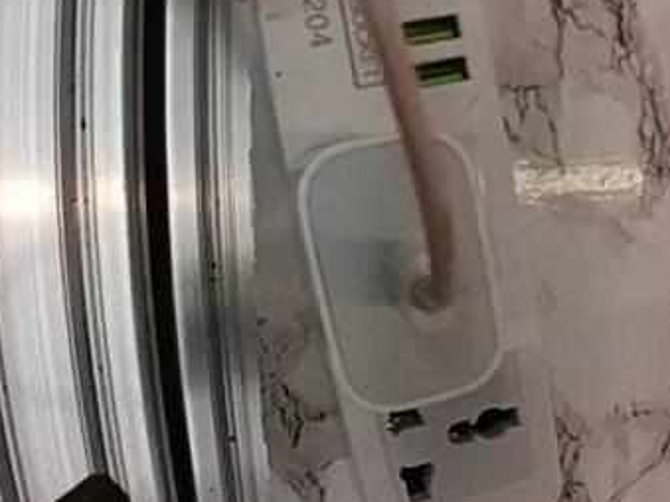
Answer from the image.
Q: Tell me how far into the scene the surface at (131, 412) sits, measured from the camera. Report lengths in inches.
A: 6.8
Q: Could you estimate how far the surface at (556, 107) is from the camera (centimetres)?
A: 17.7
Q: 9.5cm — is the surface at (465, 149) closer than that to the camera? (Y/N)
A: N
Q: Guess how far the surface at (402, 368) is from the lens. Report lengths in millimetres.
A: 143
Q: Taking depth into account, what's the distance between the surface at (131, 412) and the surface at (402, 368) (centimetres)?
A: 7.6
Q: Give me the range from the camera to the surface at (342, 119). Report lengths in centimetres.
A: 13.9
